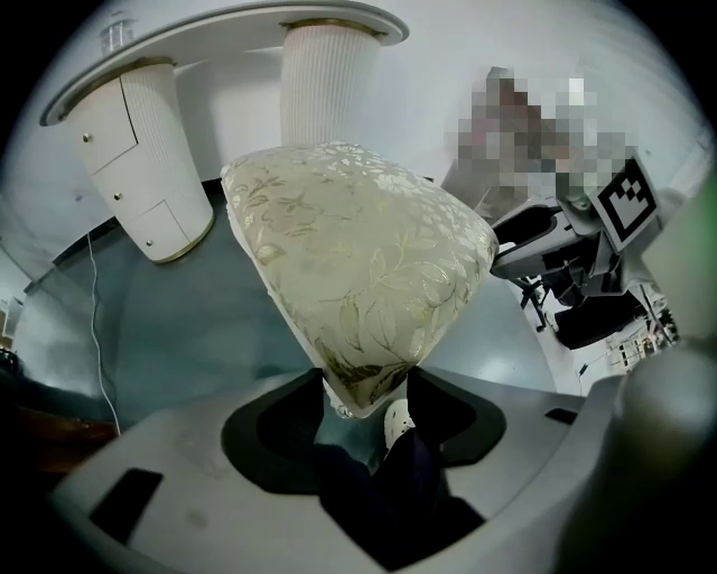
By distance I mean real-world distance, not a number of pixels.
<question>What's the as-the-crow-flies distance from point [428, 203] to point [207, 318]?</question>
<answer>62.5 centimetres</answer>
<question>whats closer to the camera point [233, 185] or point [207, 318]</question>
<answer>point [233, 185]</answer>
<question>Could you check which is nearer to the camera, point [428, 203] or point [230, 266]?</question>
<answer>point [428, 203]</answer>
